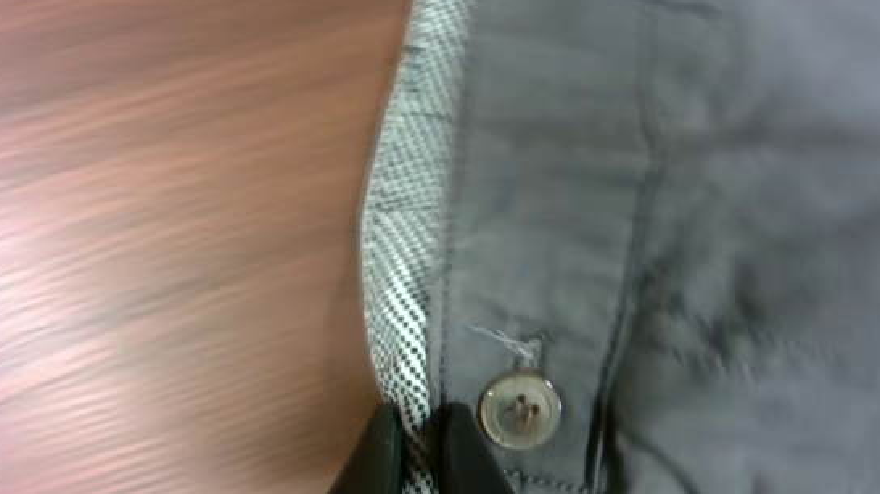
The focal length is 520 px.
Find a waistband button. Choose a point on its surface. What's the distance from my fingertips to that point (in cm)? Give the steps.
Where the fingertips would meet: pixel (421, 431), depth ≈ 9.5 cm
Waistband button: pixel (522, 406), depth ≈ 11.1 cm
Ahead = object depth − fingertip depth = 11.1 − 9.5 = 1.6 cm
Right of the fingertips ≈ 2.1 cm
Down from the fingertips ≈ 0.0 cm
Distance = √(ahead² + right² + down²) = √(1.6² + 2.1² + 0.0²) = 2.6 cm
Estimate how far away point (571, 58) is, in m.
0.123
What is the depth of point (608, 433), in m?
0.116
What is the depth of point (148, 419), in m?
0.100
